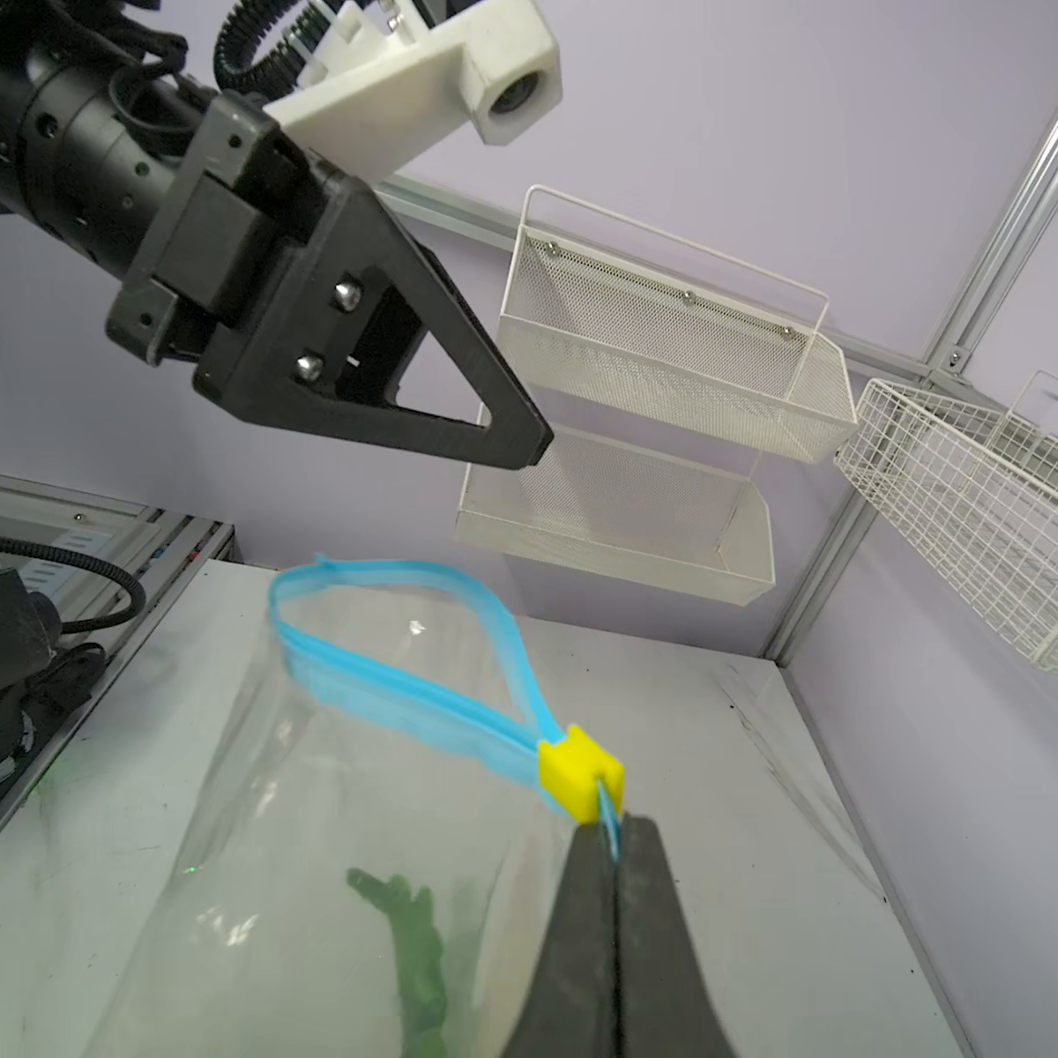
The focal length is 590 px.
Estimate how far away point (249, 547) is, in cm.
71.3
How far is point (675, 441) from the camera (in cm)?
67.6
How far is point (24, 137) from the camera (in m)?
0.16
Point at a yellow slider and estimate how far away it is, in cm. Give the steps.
Location: (577, 765)
Endpoints: (556, 801), (606, 751)
Size in pixels = sqrt((606 - 556)^2 + (801 - 751)^2) = 71 px
Physical size ≈ 1.2 cm
Depth = focal length * physical size / size in pixels = 590 * 1.2 / 71 = 10.0 cm
